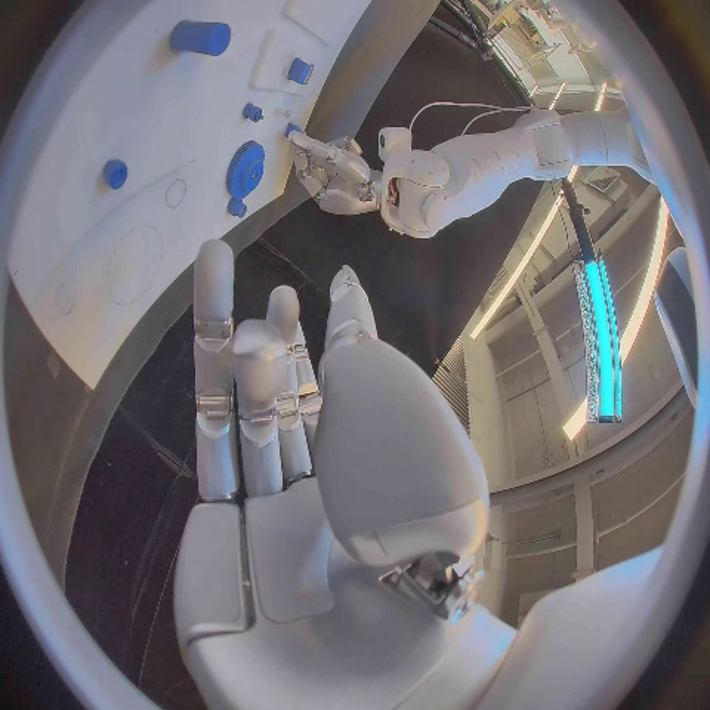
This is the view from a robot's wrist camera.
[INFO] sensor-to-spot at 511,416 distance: 202.0 cm
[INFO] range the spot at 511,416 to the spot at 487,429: 78.6 cm
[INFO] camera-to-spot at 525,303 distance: 189.2 cm
